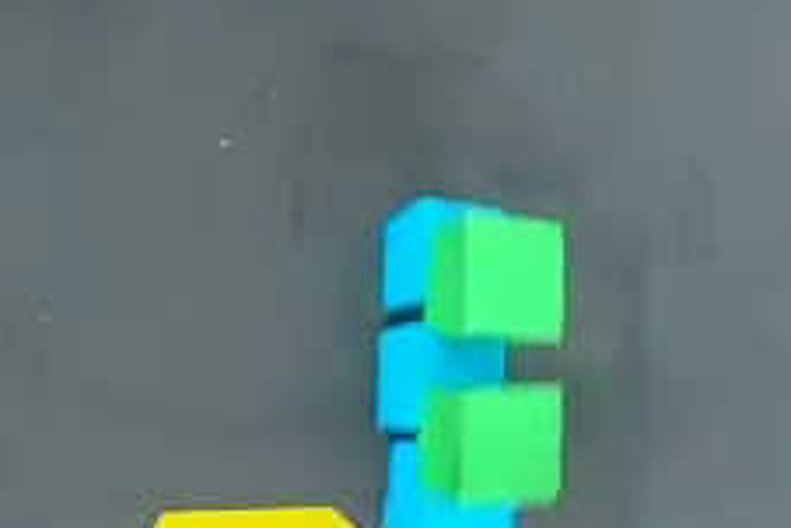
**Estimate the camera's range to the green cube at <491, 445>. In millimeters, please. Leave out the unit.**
172

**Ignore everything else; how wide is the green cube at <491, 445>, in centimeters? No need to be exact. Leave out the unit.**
4

